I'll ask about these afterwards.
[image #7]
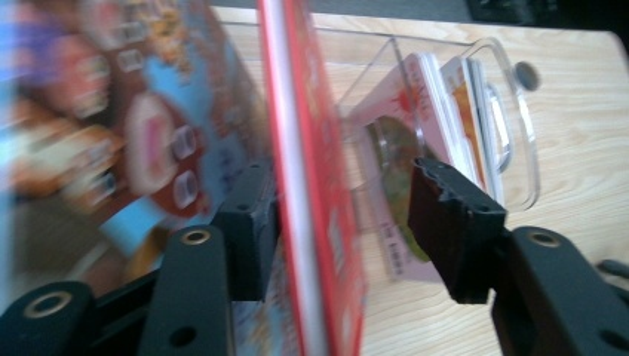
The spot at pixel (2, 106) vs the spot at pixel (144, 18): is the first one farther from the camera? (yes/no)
no
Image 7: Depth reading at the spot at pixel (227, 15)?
About 34.6 centimeters from the camera.
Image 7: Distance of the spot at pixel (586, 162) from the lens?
Looks like 47.4 centimeters.
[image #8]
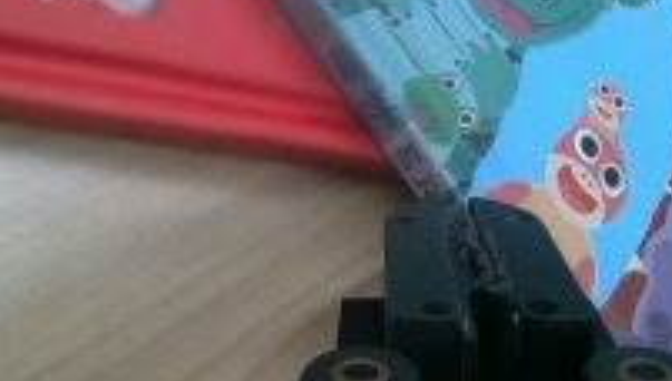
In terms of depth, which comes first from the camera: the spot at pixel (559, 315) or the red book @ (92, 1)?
That's the spot at pixel (559, 315).
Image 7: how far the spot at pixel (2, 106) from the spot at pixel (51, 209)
My estimate is 2.3 centimeters.
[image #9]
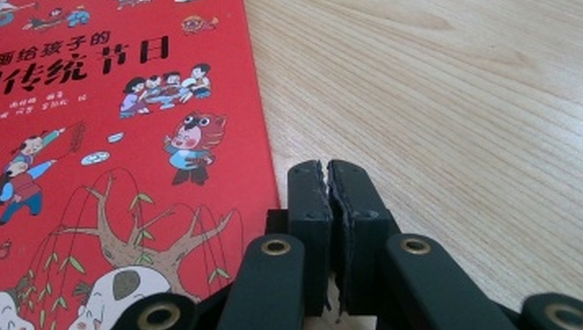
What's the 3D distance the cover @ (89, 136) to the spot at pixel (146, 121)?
Straight line: 2.1 centimeters.
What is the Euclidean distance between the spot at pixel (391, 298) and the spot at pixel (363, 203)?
It comes to 2.0 centimeters.
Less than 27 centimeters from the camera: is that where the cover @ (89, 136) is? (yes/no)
yes
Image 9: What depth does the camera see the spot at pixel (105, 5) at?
The camera is 17.6 centimeters from the spot at pixel (105, 5).
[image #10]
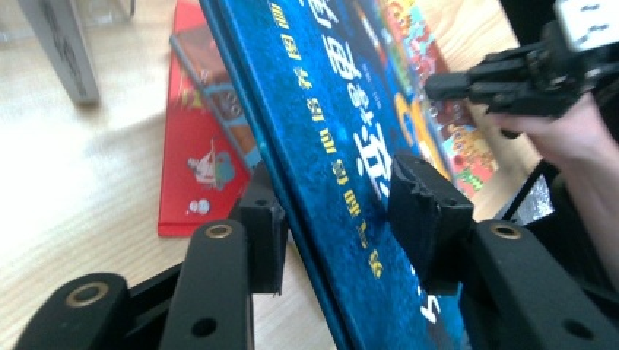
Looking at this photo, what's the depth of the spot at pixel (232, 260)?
Looks like 6.3 centimeters.
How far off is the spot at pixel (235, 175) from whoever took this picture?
I'd say 23.6 centimeters.
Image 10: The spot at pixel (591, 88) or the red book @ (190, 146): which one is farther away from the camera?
Looks like the spot at pixel (591, 88).
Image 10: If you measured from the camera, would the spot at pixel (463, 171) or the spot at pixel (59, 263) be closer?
That's the spot at pixel (59, 263).
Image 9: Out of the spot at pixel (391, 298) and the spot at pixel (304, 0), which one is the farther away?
It would be the spot at pixel (304, 0).
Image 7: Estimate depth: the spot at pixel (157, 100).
Roughly 11.5 centimeters from the viewpoint.
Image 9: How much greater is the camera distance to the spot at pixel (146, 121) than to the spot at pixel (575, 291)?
Something like 3.7 centimeters.
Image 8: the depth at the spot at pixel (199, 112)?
I'd estimate 10.6 centimeters.
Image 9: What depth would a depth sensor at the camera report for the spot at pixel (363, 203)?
7.6 centimeters or so.
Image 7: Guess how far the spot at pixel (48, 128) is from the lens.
I'd estimate 7.3 centimeters.
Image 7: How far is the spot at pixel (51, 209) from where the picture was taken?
The spot at pixel (51, 209) sits about 7.0 centimeters away.
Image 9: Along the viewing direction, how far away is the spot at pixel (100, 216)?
Somewhere near 11.1 centimeters.
